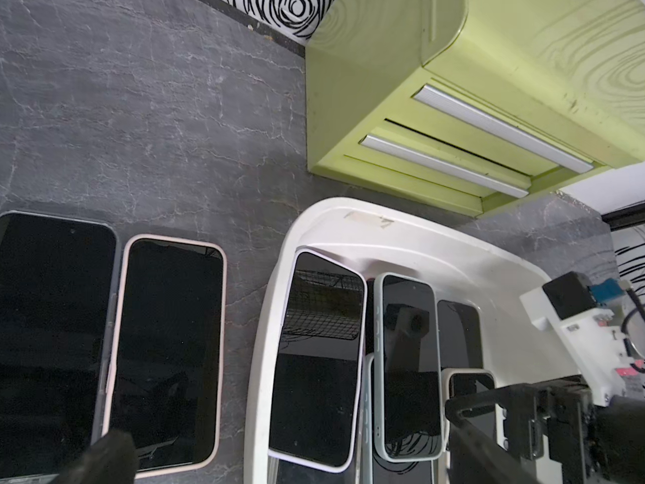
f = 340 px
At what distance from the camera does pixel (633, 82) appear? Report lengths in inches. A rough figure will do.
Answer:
13
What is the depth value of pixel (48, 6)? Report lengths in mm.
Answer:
251
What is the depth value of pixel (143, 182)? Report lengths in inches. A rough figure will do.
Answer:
10
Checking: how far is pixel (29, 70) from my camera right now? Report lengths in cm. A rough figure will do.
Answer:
23
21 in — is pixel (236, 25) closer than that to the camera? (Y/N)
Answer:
Y
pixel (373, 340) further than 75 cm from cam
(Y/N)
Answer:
N
